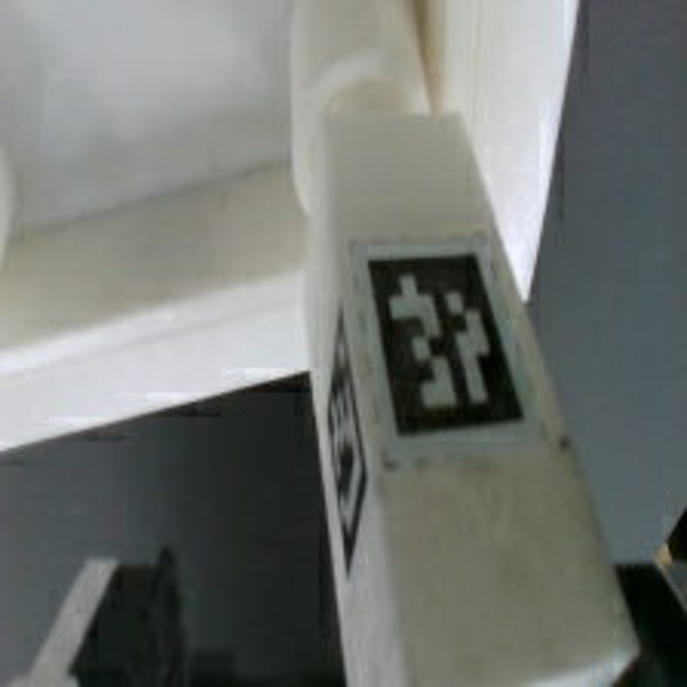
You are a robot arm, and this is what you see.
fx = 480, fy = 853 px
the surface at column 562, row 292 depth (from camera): 8 inches
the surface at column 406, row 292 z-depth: 3 inches
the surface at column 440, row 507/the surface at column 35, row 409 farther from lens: the surface at column 35, row 409
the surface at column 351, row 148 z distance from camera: 4 inches
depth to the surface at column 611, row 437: 10 inches
